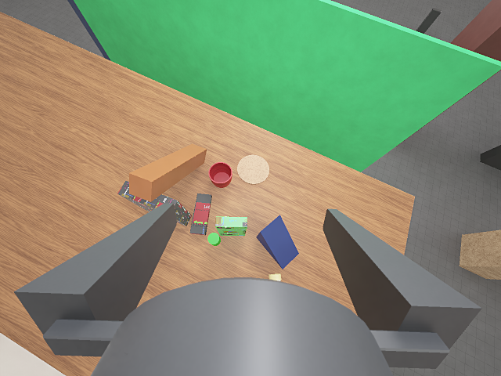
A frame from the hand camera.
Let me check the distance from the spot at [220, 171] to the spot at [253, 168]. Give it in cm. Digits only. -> 10
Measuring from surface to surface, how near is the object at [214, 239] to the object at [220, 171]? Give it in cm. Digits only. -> 14
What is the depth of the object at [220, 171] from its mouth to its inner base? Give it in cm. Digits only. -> 5
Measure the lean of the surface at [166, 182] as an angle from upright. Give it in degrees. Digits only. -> 0
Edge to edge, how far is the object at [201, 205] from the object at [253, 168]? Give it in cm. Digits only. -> 10
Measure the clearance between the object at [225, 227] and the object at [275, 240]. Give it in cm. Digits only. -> 3
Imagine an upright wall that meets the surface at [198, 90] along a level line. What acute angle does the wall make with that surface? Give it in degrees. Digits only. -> 0
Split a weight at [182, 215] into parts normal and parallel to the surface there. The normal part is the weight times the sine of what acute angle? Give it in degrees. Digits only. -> 0
